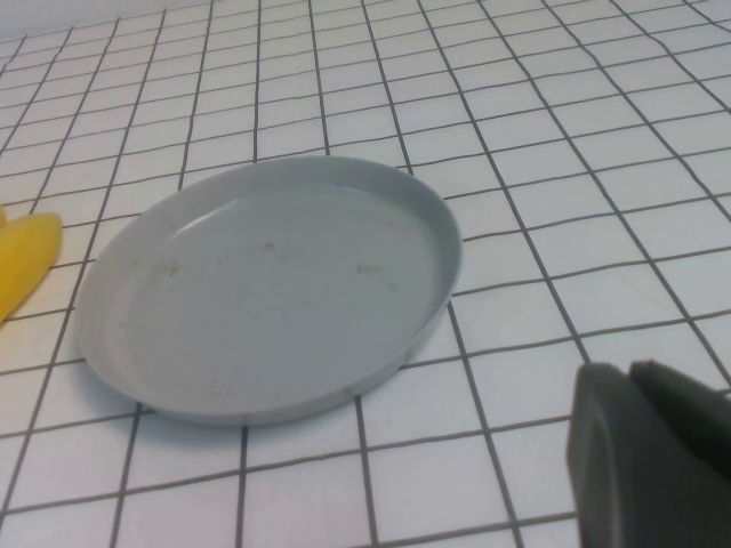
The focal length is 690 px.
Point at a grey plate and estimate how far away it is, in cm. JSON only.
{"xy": [268, 297], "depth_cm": 34.9}
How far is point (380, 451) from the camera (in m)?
0.272
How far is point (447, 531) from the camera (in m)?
0.243
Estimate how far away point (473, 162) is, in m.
0.423
